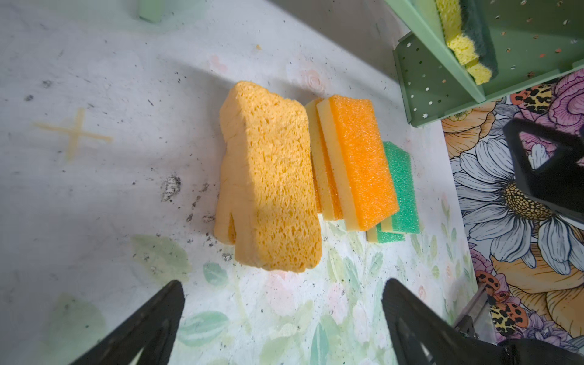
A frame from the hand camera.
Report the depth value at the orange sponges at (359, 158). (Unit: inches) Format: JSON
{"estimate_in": 7.5}
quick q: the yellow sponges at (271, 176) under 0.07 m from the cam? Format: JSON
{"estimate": false}
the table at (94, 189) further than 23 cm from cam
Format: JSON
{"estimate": false}
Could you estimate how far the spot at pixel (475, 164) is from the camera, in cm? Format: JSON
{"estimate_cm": 62.2}
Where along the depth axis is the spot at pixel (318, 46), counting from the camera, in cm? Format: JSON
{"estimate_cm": 30.0}
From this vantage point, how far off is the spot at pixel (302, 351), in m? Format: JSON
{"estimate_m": 0.190}
